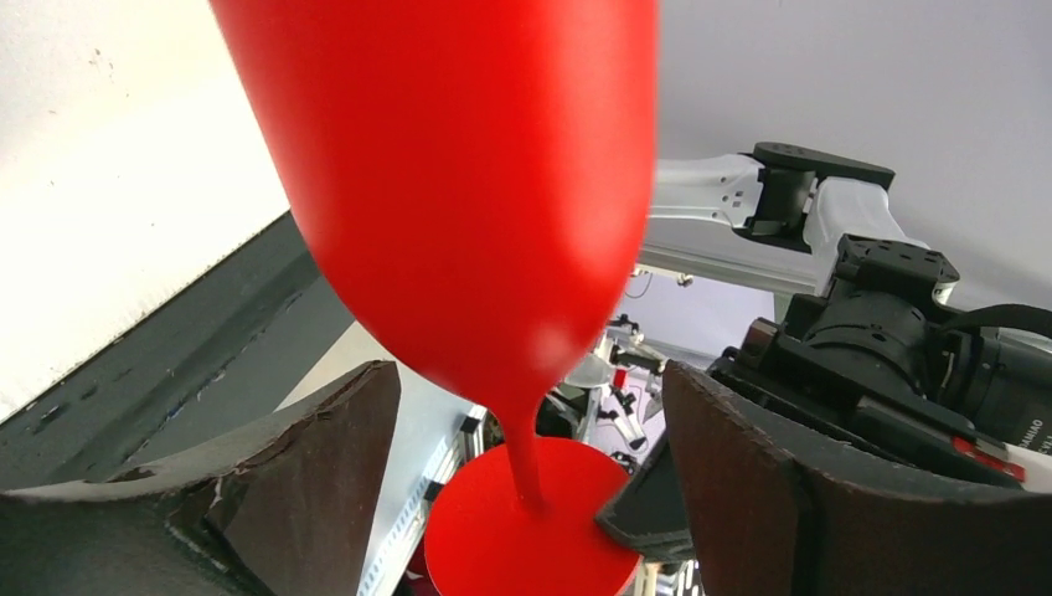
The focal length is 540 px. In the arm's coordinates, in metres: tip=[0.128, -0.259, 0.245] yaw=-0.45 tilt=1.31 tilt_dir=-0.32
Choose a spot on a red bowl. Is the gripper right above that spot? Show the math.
Red bowl: pixel (472, 186)
Where the gripper would land: left of the picture
Error right in the picture: about -0.019 m (measured parallel to the ground, though from here the point appears right of the landing spot)
Error up in the picture: about 0.067 m
Picture right, in the arm's axes = (cos(yaw), sin(yaw)) = (cos(-0.45), sin(-0.45)) = (0.900, -0.435)
Picture up, in the arm's axes = (-sin(yaw), cos(yaw)) = (0.435, 0.900)
Move = error right * picture right + error up * picture up = -0.019 * (0.900, -0.435) + 0.067 * (0.435, 0.900) = (0.012, 0.069) m
Target = tip + move = (0.128, -0.259) + (0.012, 0.069) = (0.140, -0.190) m
Length of the move = sqrt(0.012^2 + 0.069^2) = 0.070 m
Lined up (within 0.02 m)? 0.070 >= 0.02, so no
